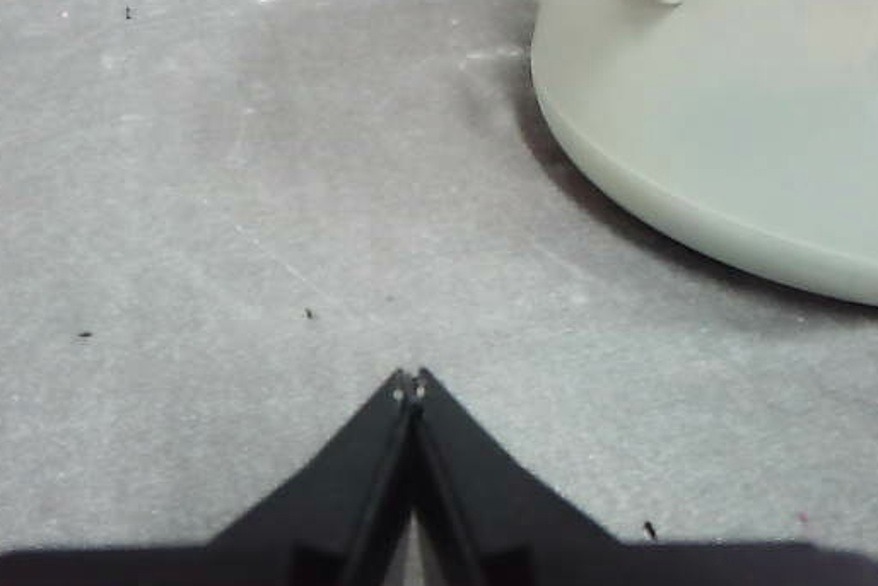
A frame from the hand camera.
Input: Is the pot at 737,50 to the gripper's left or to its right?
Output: right
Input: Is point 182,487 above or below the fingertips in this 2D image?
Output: below
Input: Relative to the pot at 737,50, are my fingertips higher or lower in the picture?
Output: lower
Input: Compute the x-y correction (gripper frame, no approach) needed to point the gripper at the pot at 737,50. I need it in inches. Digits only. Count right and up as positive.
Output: 3.6, 1.7
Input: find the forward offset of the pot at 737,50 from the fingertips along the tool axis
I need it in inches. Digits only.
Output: 4.3
